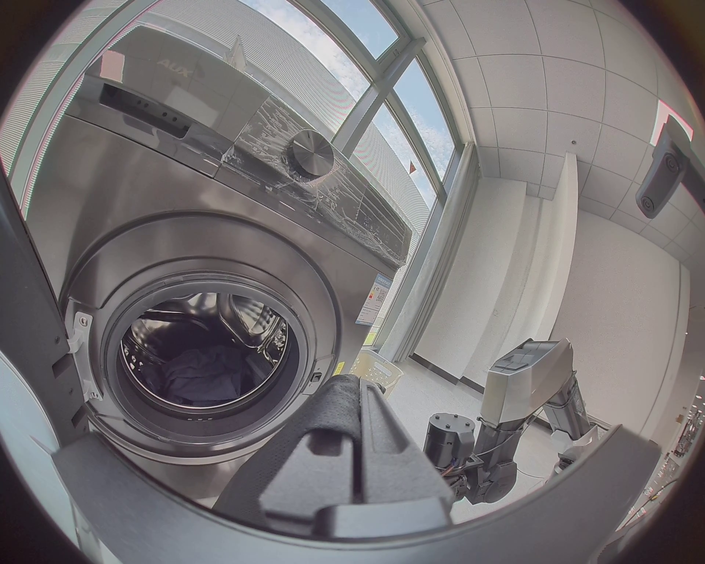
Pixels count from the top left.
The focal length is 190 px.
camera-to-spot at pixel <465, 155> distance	1.868 m
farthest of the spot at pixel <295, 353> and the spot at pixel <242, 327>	the spot at pixel <242, 327>
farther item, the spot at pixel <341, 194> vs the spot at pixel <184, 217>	the spot at pixel <341, 194>
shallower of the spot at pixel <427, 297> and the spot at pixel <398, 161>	the spot at pixel <398, 161>
